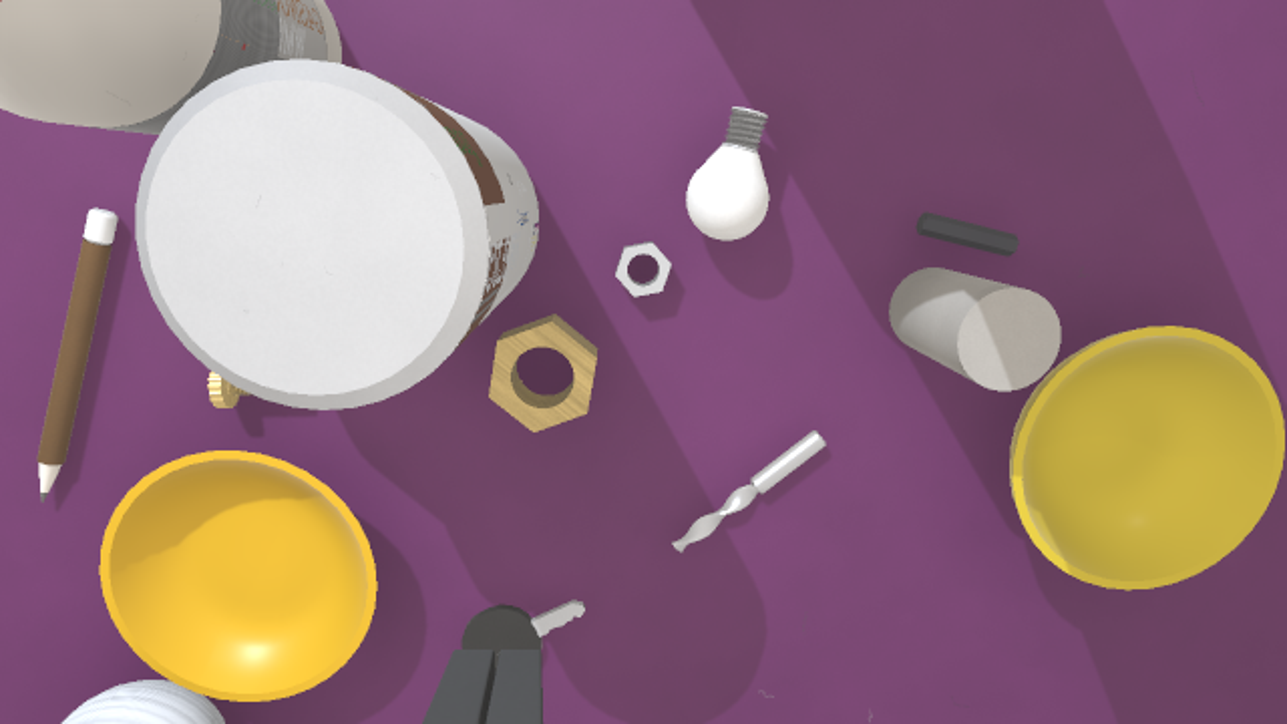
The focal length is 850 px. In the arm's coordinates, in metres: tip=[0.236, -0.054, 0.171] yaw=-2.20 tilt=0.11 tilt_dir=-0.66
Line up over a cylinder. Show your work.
Cylinder: at (976, 326)
Going straight down, the gripper lands at: (560, 420)
Error right in the picture ≈ 0.116 m
Error up in the picture ≈ 0.038 m
Picture right, in the arm's axes = (cos(yaw), sin(yaw)) = (cos(-2.20), sin(-2.20)) = (-0.589, -0.808)
Picture up, in the arm's axes = (-sin(yaw), cos(yaw)) = (0.808, -0.589)
Move = error right × picture right + error up × picture up = 0.116 × (-0.589, -0.808) + 0.038 × (0.808, -0.589) = (-0.038, -0.116) m
Target = tip + move = (0.236, -0.054) + (-0.038, -0.116) = (0.198, -0.170) m
Length of the move = √((-0.038)² + (-0.116)²) = 0.122 m
Lined up before moving (within 0.02 m)? 0.122 ≥ 0.02, so no
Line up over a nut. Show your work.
Nut: at (521, 395)
Going straight down, the gripper lands at: (560, 420)
Error right in the picture ≈ -0.013 m
Error up in the picture ≈ 0.008 m
Picture right, in the arm's axes = (cos(yaw), sin(yaw)) = (cos(-2.20), sin(-2.20)) = (-0.589, -0.808)
Picture up, in the arm's axes = (-sin(yaw), cos(yaw)) = (0.808, -0.589)
Move = error right × picture right + error up × picture up = -0.013 × (-0.589, -0.808) + 0.008 × (0.808, -0.589) = (0.014, 0.006) m
Target = tip + move = (0.236, -0.054) + (0.014, 0.006) = (0.250, -0.048) m
Length of the move = √(0.014² + 0.006²) = 0.015 m
Lined up before moving (within 0.02 m)? 0.015 < 0.02, so yes
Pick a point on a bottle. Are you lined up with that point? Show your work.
Bottle: at (143, 53)
Going straight down, the gripper lands at: (560, 420)
Error right in the picture ≈ -0.075 m
Error up in the picture ≈ 0.100 m
Picture right, in the arm's axes = (cos(yaw), sin(yaw)) = (cos(-2.20), sin(-2.20)) = (-0.589, -0.808)
Picture up, in the arm's axes = (-sin(yaw), cos(yaw)) = (0.808, -0.589)
Move = error right × picture right + error up × picture up = -0.075 × (-0.589, -0.808) + 0.100 × (0.808, -0.589) = (0.125, 0.002) m
Target = tip + move = (0.236, -0.054) + (0.125, 0.002) = (0.361, -0.052) m
Length of the move = √(0.125² + 0.002²) = 0.125 m
Lined up (within 0.02 m)? 0.125 ≥ 0.02, so no
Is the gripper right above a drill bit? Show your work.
Drill bit: at (755, 487)
Going straight down, the gripper lands at: (560, 420)
Error right in the picture ≈ 0.067 m
Error up in the picture ≈ -0.027 m
Picture right, in the arm's axes = (cos(yaw), sin(yaw)) = (cos(-2.20), sin(-2.20)) = (-0.589, -0.808)
Picture up, in the arm's axes = (-sin(yaw), cos(yaw)) = (0.808, -0.589)
Move = error right × picture right + error up × picture up = 0.067 × (-0.589, -0.808) + (-0.027) × (0.808, -0.589) = (-0.061, -0.038) m
Target = tip + move = (0.236, -0.054) + (-0.061, -0.038) = (0.175, -0.092) m
Length of the move = √((-0.061)² + (-0.038)²) = 0.072 m
Lined up (within 0.02 m)? 0.072 ≥ 0.02, so no
